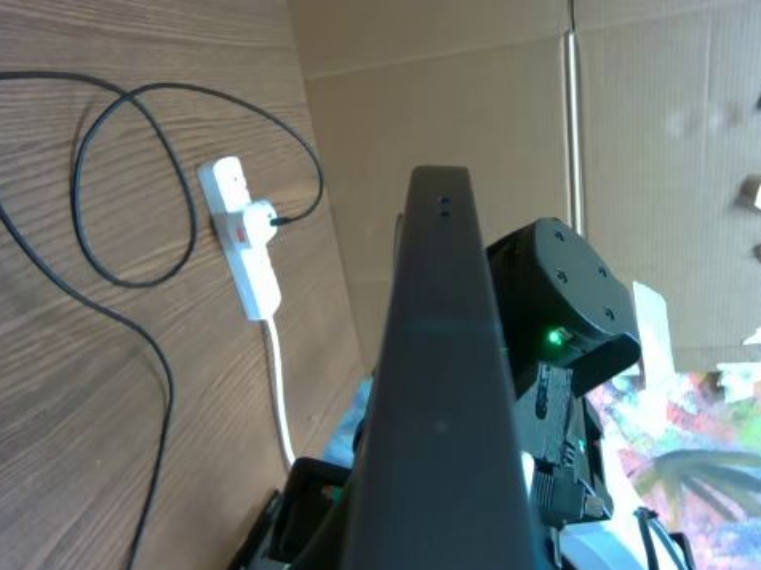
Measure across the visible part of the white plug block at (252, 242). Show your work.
Actual size ~ 20.3 cm
Edges: (225, 159), (275, 310)
Apparent size = sqrt((275 - 225)**2 + (310 - 159)**2) = 159 px
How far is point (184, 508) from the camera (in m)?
0.531
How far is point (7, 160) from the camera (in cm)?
37.6
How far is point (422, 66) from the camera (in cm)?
84.3
